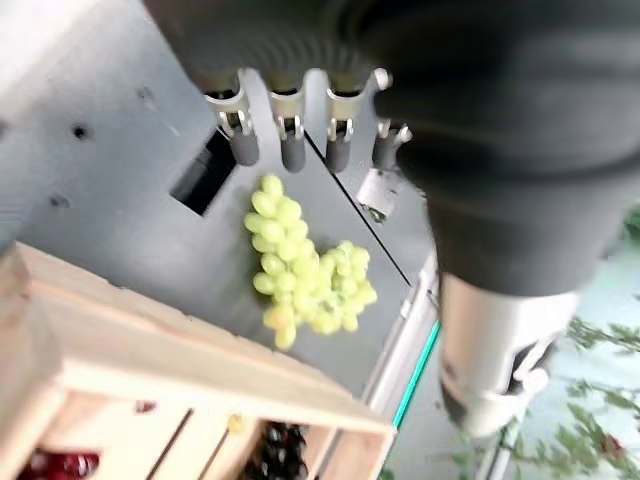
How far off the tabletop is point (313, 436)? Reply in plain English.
Its height is 5.3 centimetres.
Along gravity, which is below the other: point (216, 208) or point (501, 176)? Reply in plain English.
It's point (216, 208).
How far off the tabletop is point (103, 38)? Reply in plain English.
It's 0.0 centimetres up.
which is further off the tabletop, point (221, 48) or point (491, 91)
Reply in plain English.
Point (491, 91) is higher.
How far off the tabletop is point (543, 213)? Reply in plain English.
Its height is 24.8 centimetres.
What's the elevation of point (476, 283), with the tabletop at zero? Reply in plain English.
It's 23.9 centimetres up.
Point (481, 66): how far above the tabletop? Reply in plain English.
It's 23.7 centimetres up.
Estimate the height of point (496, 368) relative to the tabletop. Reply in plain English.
Its height is 24.5 centimetres.
